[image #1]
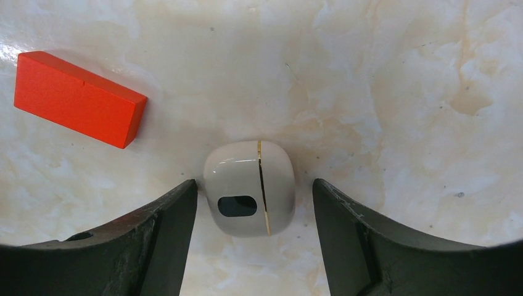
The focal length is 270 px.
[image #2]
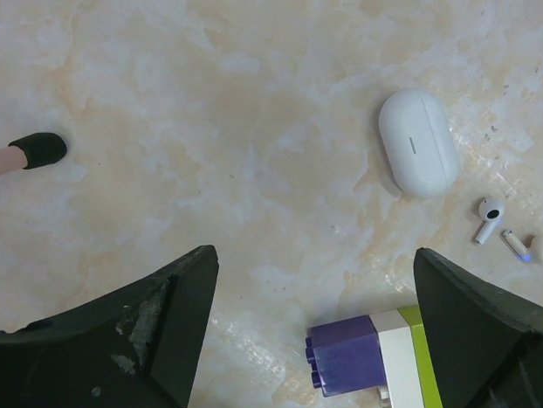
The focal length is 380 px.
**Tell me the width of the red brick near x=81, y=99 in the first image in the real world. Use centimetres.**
2.8 cm

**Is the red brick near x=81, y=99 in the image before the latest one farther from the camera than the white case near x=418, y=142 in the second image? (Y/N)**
N

